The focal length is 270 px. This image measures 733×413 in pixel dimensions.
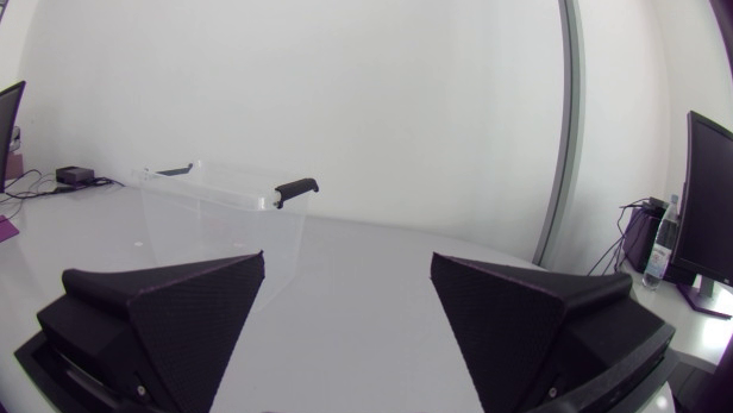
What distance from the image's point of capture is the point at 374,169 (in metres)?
0.78

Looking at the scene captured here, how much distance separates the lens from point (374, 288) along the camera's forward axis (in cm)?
46.3

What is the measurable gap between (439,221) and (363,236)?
10.67 inches

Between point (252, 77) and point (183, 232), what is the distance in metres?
0.57

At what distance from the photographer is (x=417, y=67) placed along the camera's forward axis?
70.7cm

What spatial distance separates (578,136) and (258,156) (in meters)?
0.91

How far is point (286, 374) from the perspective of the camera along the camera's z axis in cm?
24.8

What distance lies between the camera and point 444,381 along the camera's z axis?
0.26m

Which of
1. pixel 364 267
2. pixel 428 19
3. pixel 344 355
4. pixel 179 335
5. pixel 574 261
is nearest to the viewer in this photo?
pixel 179 335

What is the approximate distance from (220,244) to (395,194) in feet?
1.88

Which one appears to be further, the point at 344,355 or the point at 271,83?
the point at 271,83

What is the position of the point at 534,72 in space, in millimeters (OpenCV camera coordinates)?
(586, -446, 711)

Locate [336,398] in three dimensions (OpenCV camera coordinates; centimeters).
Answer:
(-2.8, 20.0, 22.9)

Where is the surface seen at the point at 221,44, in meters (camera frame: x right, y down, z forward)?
(-0.455, -0.511, 0.657)

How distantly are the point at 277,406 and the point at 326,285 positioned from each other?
0.837ft

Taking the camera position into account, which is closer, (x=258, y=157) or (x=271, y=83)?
(x=271, y=83)

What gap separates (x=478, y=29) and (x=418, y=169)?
1.671 feet

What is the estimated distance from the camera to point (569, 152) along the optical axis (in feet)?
1.81

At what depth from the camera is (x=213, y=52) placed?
0.66 meters

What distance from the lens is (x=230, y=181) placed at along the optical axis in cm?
46.4

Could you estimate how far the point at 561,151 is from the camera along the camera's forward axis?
22.84 inches

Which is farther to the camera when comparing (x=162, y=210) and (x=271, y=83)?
(x=271, y=83)

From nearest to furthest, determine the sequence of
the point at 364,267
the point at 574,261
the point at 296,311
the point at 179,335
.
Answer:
the point at 179,335, the point at 296,311, the point at 364,267, the point at 574,261
